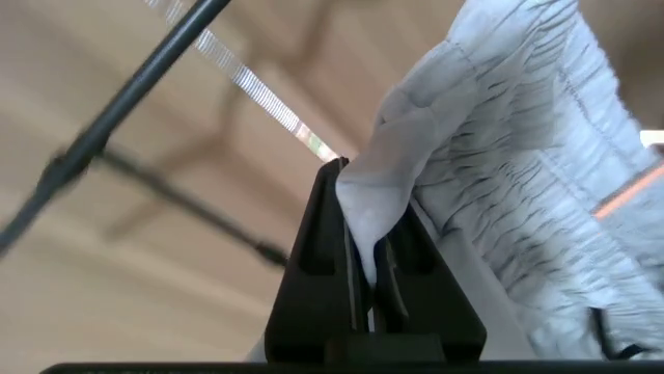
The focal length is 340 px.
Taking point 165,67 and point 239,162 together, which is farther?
point 239,162

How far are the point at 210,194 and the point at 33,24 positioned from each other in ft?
1.139

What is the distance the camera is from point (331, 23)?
0.563 m

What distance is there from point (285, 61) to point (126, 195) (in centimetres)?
38.4

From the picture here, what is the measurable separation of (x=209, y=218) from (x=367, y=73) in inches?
15.17

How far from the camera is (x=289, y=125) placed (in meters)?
0.616

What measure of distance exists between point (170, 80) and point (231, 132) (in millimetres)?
133

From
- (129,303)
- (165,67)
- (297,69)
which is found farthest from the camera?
(129,303)

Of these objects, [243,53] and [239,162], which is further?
[239,162]

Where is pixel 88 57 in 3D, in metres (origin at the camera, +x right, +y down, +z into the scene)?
(-0.345, -0.183, 0.484)

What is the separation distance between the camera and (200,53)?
1.670 ft

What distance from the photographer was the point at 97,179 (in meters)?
0.592

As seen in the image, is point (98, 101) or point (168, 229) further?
point (168, 229)

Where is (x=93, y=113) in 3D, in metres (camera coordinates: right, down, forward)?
(-0.360, -0.110, 0.516)

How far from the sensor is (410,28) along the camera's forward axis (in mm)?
619

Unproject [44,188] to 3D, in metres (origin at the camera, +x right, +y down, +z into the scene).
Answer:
(-0.333, 0.004, 0.393)

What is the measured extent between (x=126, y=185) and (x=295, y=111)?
0.341 meters

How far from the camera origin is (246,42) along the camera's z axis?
51.5cm

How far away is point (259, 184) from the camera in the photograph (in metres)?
0.713

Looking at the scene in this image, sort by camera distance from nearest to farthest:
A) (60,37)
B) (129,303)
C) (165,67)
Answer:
(165,67) < (60,37) < (129,303)

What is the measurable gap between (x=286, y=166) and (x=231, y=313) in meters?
0.487

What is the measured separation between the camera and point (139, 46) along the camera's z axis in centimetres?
49.1

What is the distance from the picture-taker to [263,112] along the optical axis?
593 mm
